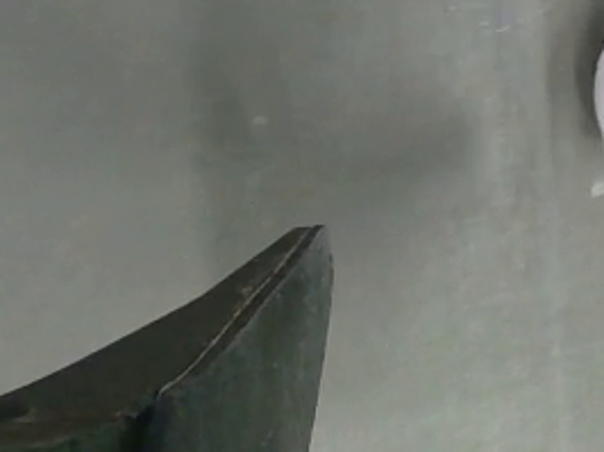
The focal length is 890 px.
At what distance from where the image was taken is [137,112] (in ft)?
0.516

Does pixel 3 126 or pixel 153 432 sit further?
pixel 3 126

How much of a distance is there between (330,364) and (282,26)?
2.66 inches

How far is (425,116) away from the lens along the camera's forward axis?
0.168 meters

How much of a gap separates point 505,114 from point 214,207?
0.058 m

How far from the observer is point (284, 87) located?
16.1 cm

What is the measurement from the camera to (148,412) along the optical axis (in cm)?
8.2

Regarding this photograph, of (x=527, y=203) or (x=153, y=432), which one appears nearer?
(x=153, y=432)

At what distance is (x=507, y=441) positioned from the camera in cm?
19.8

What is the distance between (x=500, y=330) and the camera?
18.8cm

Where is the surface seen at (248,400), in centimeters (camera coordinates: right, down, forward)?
(-0.6, 2.0, 10.7)

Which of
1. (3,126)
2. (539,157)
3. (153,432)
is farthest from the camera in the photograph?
(539,157)

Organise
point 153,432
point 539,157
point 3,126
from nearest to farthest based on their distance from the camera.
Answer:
point 153,432
point 3,126
point 539,157

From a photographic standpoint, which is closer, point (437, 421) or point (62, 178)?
point (62, 178)

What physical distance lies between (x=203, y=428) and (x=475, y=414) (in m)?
0.113

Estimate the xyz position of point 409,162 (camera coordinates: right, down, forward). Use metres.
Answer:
(0.021, -0.012, 0.170)

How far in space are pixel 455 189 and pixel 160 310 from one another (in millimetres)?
59

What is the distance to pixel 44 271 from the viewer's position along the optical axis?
164 millimetres

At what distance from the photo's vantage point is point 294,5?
156 mm

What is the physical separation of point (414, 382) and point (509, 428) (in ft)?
0.089

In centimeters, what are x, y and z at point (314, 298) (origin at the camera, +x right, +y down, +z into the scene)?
(0.2, 1.1, 14.2)

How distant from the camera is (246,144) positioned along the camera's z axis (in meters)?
0.163

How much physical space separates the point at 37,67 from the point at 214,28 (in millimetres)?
29
